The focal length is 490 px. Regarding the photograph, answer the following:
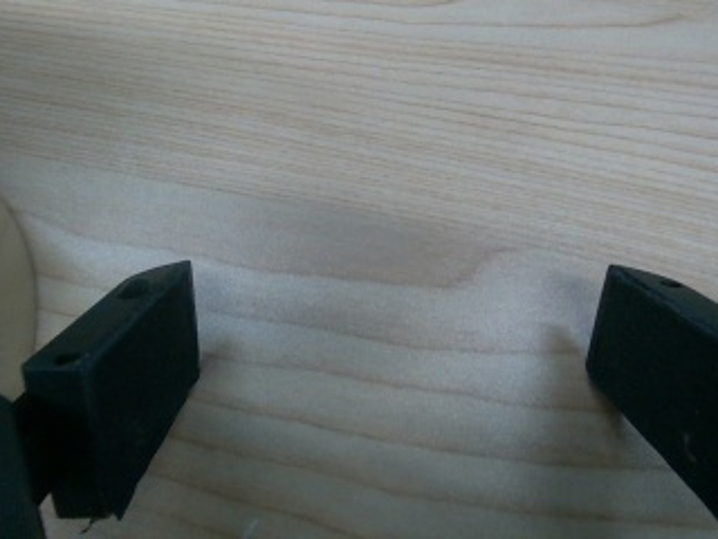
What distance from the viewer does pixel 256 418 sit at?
0.095 m

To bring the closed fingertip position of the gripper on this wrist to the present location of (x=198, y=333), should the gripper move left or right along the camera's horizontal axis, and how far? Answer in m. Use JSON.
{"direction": "left", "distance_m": 0.040}

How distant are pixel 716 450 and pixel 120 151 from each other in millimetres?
136

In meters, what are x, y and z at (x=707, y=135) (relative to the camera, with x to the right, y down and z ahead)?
(0.092, -0.035, 0.130)

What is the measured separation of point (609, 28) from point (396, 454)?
0.458ft

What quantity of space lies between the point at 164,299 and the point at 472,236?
70 mm

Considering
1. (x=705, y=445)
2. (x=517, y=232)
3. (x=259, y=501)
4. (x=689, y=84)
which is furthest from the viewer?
(x=689, y=84)

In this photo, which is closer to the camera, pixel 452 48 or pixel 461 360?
pixel 461 360

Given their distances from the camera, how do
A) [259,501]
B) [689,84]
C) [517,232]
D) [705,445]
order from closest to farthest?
[705,445]
[259,501]
[517,232]
[689,84]

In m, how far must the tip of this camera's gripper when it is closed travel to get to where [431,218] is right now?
0.024

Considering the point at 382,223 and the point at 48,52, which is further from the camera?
the point at 48,52

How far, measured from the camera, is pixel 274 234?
114 mm

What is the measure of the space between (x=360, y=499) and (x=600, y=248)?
0.254ft

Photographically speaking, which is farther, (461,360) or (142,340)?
(461,360)

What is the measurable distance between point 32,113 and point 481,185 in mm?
122

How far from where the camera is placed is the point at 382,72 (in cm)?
13.8

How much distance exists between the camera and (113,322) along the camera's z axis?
2.63 inches

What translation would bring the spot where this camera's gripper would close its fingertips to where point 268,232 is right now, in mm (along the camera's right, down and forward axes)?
(-27, -17, 2)

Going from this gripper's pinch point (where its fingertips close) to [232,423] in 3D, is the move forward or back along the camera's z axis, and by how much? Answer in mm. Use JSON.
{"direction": "back", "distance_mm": 18}

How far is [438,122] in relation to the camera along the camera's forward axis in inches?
5.14

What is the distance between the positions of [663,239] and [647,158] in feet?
0.079

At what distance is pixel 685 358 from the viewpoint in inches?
2.81

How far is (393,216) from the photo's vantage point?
4.61 inches

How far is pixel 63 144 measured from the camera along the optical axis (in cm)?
12.5

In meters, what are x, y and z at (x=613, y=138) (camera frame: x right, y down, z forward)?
(0.067, -0.034, 0.129)

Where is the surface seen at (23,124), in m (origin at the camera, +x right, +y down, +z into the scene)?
(-0.091, -0.039, 0.128)

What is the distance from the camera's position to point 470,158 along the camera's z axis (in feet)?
0.411
